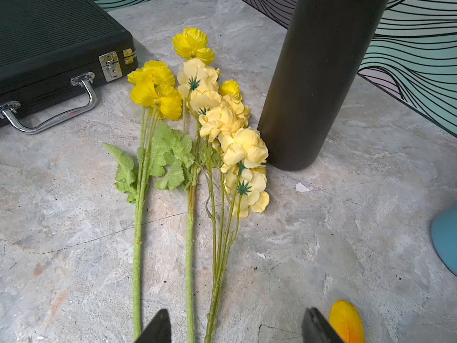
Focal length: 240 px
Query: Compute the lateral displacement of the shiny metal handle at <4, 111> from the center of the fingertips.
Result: About 303 mm to the left.
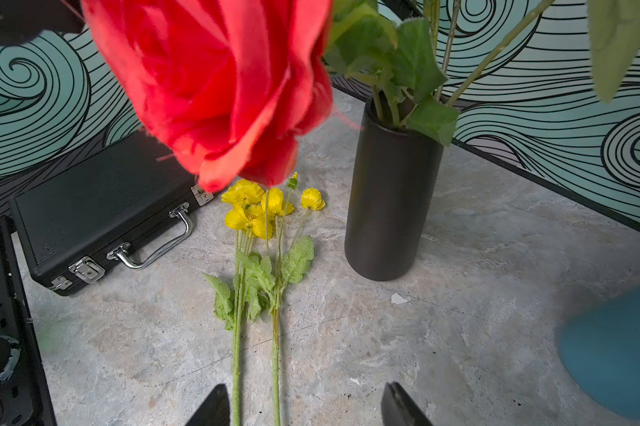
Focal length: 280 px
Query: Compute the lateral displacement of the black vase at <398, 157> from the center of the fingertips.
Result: About 83 mm to the right.
